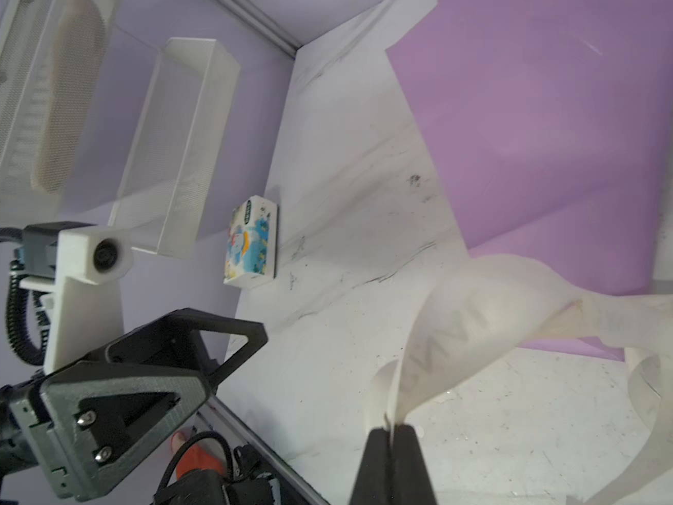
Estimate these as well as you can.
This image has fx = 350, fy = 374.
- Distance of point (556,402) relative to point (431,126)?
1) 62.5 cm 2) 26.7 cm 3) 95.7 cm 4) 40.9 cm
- 2
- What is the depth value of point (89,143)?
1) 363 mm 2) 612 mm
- 2
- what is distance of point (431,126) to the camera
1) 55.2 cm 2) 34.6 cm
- 2
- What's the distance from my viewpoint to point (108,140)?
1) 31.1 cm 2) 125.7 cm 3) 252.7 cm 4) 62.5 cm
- 4
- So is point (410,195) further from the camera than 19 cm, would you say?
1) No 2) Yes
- 2
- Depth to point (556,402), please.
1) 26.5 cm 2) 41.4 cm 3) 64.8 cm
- 1
